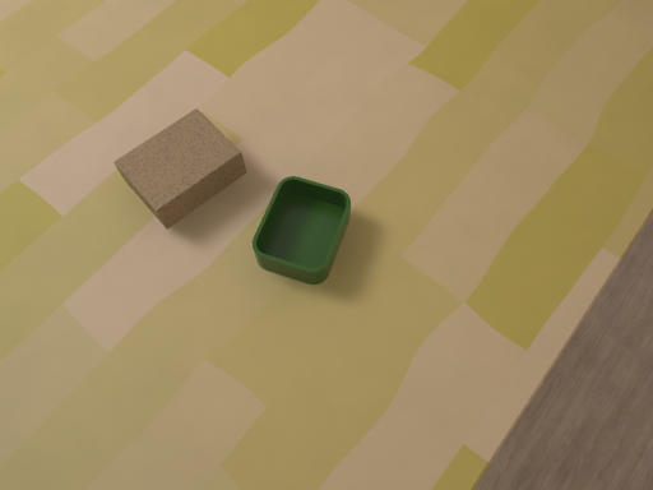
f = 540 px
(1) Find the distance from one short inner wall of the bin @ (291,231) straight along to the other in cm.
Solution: 6.8
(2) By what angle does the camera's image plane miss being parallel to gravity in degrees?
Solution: 64
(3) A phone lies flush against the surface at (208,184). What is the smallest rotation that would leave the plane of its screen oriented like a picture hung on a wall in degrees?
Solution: 1
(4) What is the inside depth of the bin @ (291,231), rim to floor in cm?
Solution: 2.1
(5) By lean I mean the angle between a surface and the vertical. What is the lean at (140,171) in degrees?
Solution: 90
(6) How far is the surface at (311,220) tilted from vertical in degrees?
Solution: 90
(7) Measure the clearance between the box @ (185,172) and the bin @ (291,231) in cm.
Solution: 4.0
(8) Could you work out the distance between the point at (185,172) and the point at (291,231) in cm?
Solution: 9.5
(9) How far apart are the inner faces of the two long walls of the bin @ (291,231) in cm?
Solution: 5.4
